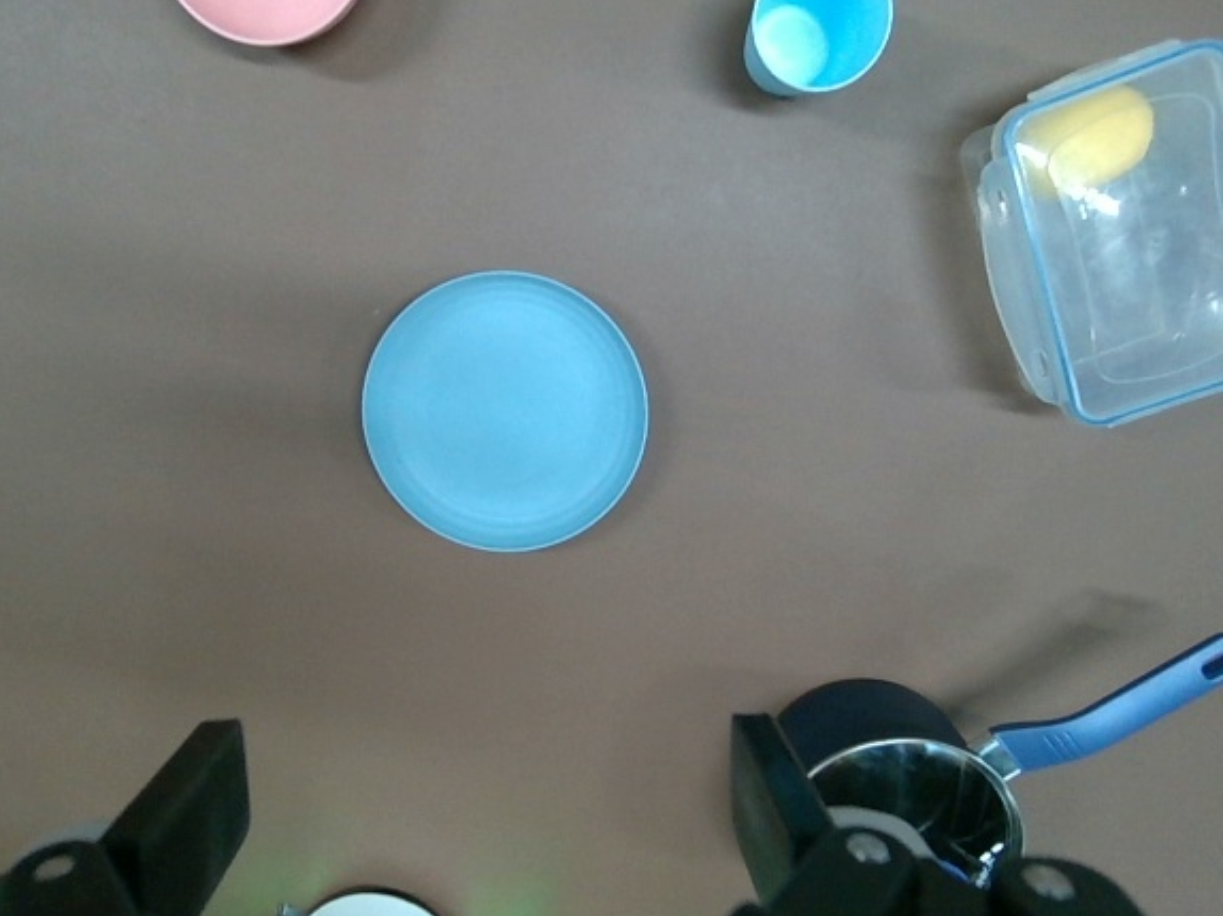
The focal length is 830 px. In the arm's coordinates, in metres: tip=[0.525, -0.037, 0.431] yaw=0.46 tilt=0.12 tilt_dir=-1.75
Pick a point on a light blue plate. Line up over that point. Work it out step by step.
Light blue plate: at (506, 407)
Where the gripper would land: (569, 380)
Gap right in the picture ≈ -0.046 m
Gap up in the picture ≈ -0.019 m
Picture right, in the arm's axes = (cos(yaw), sin(yaw)) = (cos(0.46), sin(0.46)) = (0.896, 0.444)
Picture up, in the arm's axes = (-sin(yaw), cos(yaw)) = (-0.444, 0.896)
Move = gap right * picture right + gap up * picture up = -0.046 * (0.896, 0.444) + (-0.019) * (-0.444, 0.896) = (-0.033, -0.037) m
Goal = tip + move = (0.525, -0.037) + (-0.033, -0.037) = (0.492, -0.074) m
Distance to move = sqrt((-0.033)^2 + (-0.037)^2) = 0.050 m
Already lined up (within 0.02 m)? 0.050 >= 0.02, so no
